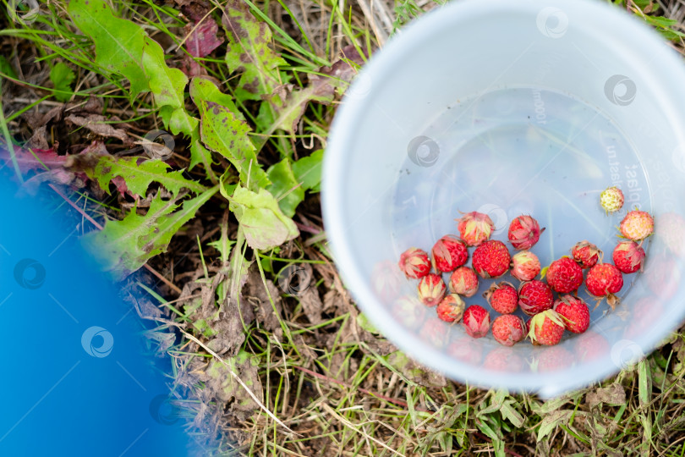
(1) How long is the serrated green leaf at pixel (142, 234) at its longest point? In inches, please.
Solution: About 2.4in, I think.
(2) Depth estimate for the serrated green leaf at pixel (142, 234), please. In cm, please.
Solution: 36.7cm from the camera.
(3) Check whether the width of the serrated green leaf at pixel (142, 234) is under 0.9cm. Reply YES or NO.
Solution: NO.
